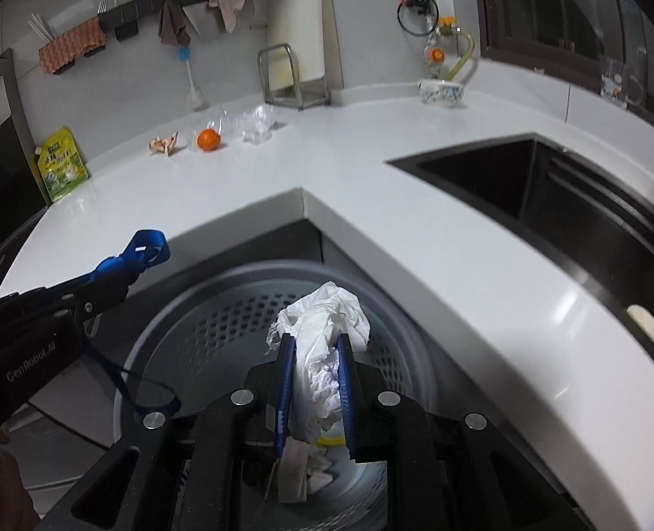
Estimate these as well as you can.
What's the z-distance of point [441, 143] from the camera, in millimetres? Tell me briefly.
In camera coordinates, point [441, 143] has a depth of 340 mm.

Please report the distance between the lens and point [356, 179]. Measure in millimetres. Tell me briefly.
Looking through the camera, point [356, 179] is about 264 mm away.

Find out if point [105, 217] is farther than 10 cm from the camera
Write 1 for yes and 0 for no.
1

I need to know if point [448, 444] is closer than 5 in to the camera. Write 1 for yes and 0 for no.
1

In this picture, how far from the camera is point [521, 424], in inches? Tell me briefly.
Point [521, 424] sits 4.3 in from the camera.

